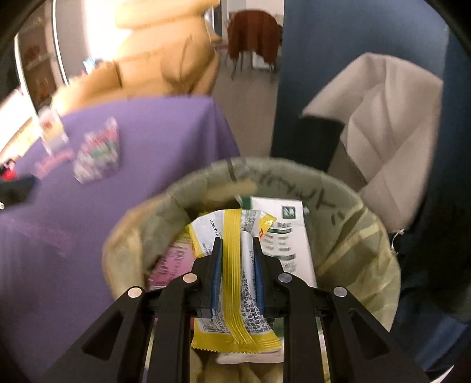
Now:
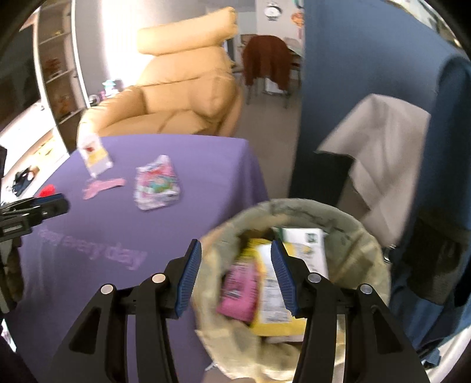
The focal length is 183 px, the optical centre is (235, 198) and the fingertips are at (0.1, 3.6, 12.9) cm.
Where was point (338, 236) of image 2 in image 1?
[328, 212]
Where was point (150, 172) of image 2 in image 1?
[95, 140]
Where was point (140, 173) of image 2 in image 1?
[86, 142]
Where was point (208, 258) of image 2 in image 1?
[131, 239]
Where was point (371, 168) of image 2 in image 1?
[369, 131]
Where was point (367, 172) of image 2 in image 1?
[363, 136]
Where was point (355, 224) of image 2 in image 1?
[351, 197]
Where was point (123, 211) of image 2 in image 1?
[64, 187]
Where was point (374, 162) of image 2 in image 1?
[372, 123]
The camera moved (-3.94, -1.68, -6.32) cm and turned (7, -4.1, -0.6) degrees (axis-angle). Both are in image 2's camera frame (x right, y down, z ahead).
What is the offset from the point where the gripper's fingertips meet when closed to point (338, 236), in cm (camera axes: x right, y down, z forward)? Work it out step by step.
In image 1: (328, 212)
Lens distortion: too large to triangulate
Estimated depth ≈ 21.9 cm
Right of the camera ≈ 14.3 cm
Down from the camera ≈ 5.2 cm
Offset = (right, down, depth) − fingertips = (14.3, 5.2, 21.9) − (0.1, 3.6, 12.9) = (14.2, 1.6, 9.0) cm
Would the fingertips close on that exact spot? no
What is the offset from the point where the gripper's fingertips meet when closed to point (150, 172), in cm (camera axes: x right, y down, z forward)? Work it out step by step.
In image 1: (95, 140)
Lens distortion: too large to triangulate
Estimated depth ≈ 27.2 cm
Right of the camera ≈ -13.9 cm
Down from the camera ≈ -4.2 cm
Offset = (right, down, depth) − fingertips = (-13.9, -4.2, 27.2) − (0.1, 3.6, 12.9) = (-14.0, -7.8, 14.3) cm
Would the fingertips close on that exact spot? no
